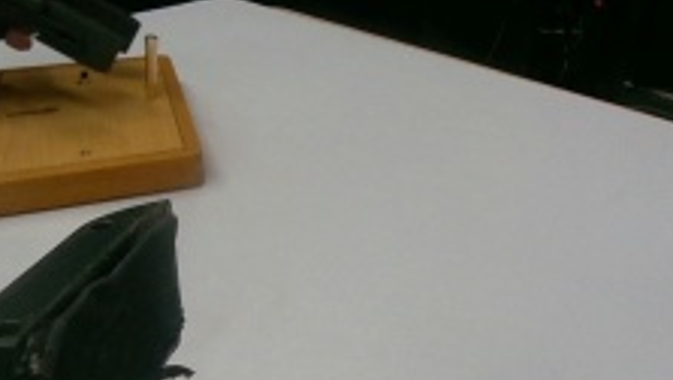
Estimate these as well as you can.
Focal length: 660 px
1. What's farther from the viewpoint: the point at (x=463, y=43) or the point at (x=330, y=179)?
the point at (x=463, y=43)
2. What's farther from the viewpoint: the point at (x=255, y=31) or the point at (x=662, y=345)?
the point at (x=255, y=31)
3. What's farther from the viewpoint: the point at (x=191, y=330) or the point at (x=227, y=43)?
the point at (x=227, y=43)
4. the camera and the point at (x=230, y=70) more than 270 millimeters apart? True or false?
true
